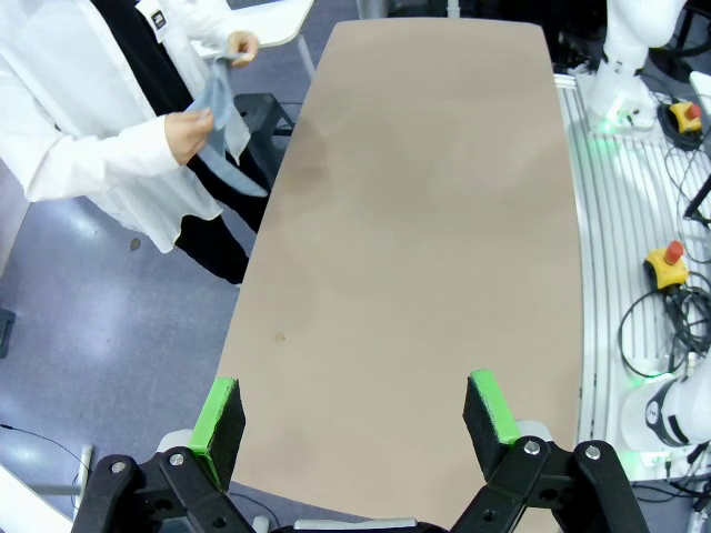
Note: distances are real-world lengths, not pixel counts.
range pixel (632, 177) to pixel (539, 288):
0.50 metres.
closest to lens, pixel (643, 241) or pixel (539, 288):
Pixel (539, 288).
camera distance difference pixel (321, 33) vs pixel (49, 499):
0.98 metres.
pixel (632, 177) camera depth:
0.81 metres.
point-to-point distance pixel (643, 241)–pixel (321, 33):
2.52 metres.
